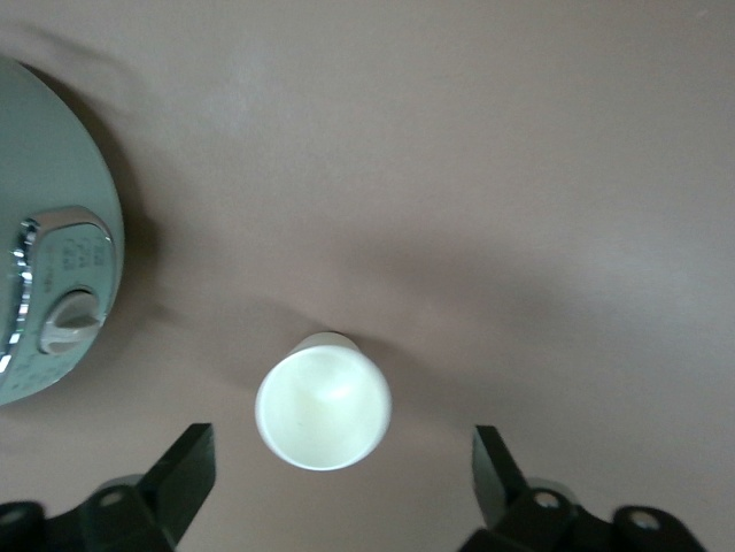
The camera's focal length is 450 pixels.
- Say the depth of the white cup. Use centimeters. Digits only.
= 27.3
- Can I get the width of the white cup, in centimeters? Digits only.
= 8.3
